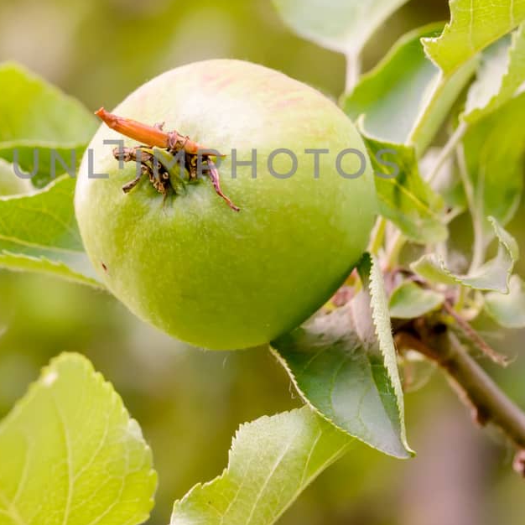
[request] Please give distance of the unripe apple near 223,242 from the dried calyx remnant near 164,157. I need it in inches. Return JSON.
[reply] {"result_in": 0.6}
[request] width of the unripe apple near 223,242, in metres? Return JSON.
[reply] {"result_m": 0.043}
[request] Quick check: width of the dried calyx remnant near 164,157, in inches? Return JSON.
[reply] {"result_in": 0.4}
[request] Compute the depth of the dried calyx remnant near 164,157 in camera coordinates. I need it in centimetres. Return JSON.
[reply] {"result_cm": 28.0}
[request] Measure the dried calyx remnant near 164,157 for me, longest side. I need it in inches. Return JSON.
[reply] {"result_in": 1.0}
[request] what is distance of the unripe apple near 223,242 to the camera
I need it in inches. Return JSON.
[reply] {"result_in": 11.1}
